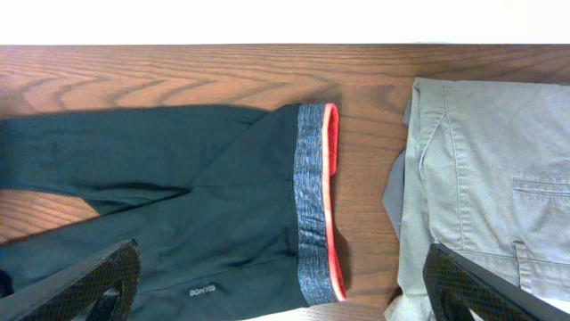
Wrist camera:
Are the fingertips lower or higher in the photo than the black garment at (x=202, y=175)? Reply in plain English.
The fingertips are lower in the photo.
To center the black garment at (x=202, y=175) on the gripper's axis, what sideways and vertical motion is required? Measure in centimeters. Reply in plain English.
In the gripper's frame, pointing the fingers straight at the black garment at (x=202, y=175) calls for a shift of 11.9 cm to the left and 12.7 cm down.
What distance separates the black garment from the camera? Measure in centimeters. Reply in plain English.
The black garment appears at a camera distance of 42.5 cm.
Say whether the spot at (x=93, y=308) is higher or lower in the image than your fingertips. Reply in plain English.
In the image, the spot at (x=93, y=308) appears lower than the fingertips.
